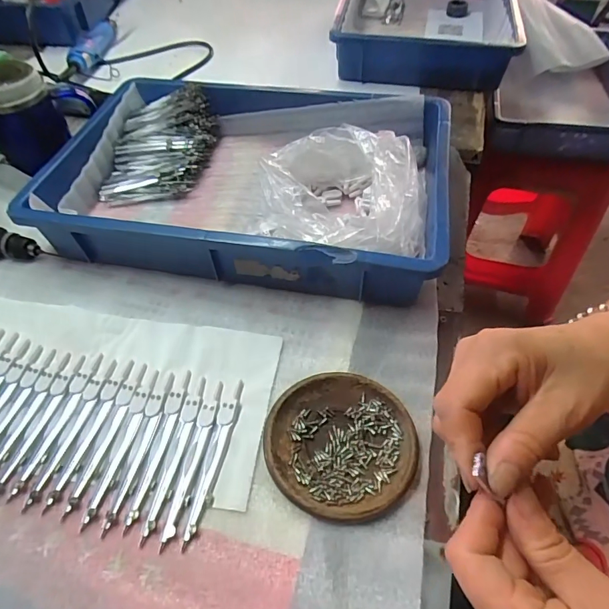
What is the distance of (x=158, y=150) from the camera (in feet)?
1.836

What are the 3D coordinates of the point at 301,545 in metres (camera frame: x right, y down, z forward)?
(-0.003, 0.168, 0.307)

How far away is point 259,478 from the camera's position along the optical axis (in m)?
0.336

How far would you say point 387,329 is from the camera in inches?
16.25

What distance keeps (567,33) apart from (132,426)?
4.081ft

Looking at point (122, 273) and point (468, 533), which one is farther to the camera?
point (122, 273)

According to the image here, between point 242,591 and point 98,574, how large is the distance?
0.336ft

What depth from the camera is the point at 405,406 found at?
0.365 m

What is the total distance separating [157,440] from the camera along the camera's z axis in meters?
0.356

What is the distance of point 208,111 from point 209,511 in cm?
48.9

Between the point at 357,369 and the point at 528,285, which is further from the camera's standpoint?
the point at 528,285

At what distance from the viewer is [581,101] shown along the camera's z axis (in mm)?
921

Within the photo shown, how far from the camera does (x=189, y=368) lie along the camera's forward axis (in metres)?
0.393

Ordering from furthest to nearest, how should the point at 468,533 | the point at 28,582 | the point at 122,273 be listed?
the point at 122,273, the point at 28,582, the point at 468,533

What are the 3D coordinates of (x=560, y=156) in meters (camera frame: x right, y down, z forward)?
(0.482, -0.280, 0.821)

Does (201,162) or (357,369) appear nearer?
(357,369)

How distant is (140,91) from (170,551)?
1.882 feet

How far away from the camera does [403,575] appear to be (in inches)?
11.23

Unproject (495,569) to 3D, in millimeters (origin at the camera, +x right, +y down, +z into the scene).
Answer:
(85, 118, 198)

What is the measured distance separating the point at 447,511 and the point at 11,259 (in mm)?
509

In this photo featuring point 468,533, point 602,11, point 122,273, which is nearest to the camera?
point 468,533

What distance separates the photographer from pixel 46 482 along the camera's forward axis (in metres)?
0.341

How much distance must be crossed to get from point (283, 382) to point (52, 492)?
19.9cm
